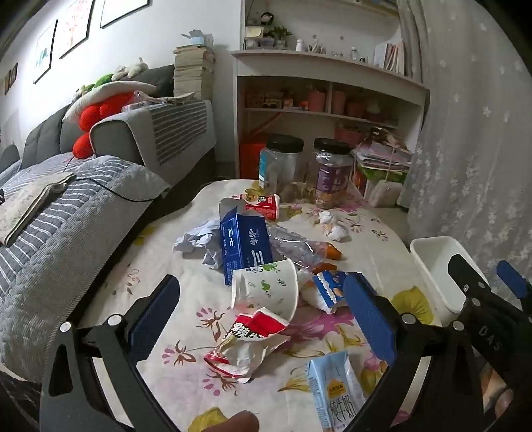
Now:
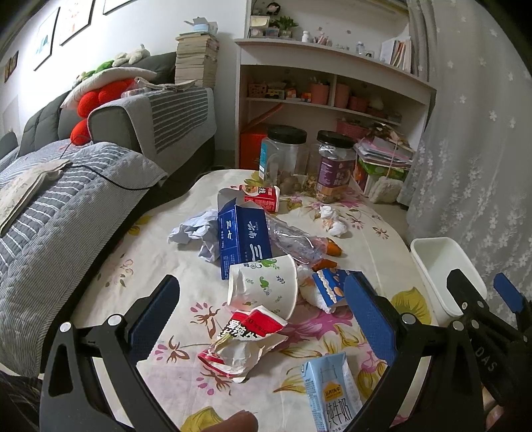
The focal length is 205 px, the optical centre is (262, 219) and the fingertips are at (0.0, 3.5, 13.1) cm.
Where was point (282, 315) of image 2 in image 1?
[284, 317]
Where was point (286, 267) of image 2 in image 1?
[286, 271]
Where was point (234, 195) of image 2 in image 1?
[235, 204]
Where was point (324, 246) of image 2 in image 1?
[323, 249]
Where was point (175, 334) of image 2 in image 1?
[182, 338]
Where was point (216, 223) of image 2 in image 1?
[219, 232]
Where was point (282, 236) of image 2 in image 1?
[283, 242]
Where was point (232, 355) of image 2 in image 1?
[237, 356]
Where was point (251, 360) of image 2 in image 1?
[255, 360]
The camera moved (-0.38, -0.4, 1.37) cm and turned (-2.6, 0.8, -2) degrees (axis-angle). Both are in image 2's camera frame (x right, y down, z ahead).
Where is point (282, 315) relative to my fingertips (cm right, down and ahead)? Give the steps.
Match in image 1: (284, 317)
Lens distortion: small
Corrected for the turn = (284, 317) rotated by (2.6, -0.8, 2) degrees = (277, 306)
Disparity in y = 306 - 315 = -9 px, too small to triangulate
Depth by eye ≈ 23.4 cm
Right of the camera ≈ 2.5 cm
Down from the camera ≈ 11.9 cm
Offset = (right, down, depth) - fingertips = (2.5, 11.9, 23.4) - (0.0, 3.5, 13.1) = (2.5, 8.4, 10.3) cm
Would closing now pinch that exact spot? no
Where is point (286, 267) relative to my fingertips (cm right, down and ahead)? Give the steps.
Match in image 1: (286, 271)
Lens distortion: small
Corrected for the turn = (286, 271) rotated by (2.6, -0.8, 2) degrees = (281, 262)
Disparity in x = 281 - 286 = -5 px, too small to triangulate
Depth by eye ≈ 24.8 cm
Right of the camera = (x - centre x) · depth / focal length = (286 - 262) · 24.8 / 205 = 2.9 cm
Down from the camera = (y - centre y) · depth / focal length = (267 - 219) · 24.8 / 205 = 5.8 cm
Offset = (right, down, depth) - fingertips = (2.9, 5.8, 24.8) - (0.0, 3.5, 13.1) = (2.9, 2.3, 11.7) cm
Would closing now pinch that exact spot? no
